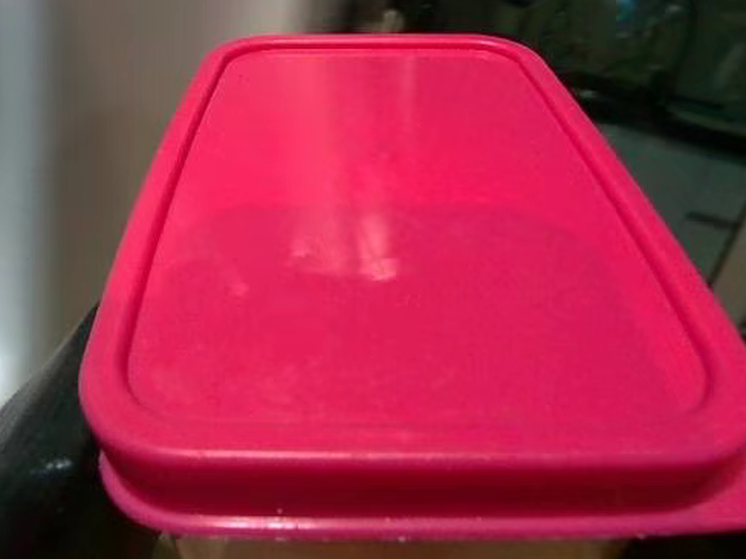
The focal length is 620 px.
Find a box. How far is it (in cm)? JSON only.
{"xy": [424, 280], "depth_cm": 6.3}
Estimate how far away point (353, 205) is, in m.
0.070
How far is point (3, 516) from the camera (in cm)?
5.5
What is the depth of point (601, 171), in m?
0.073
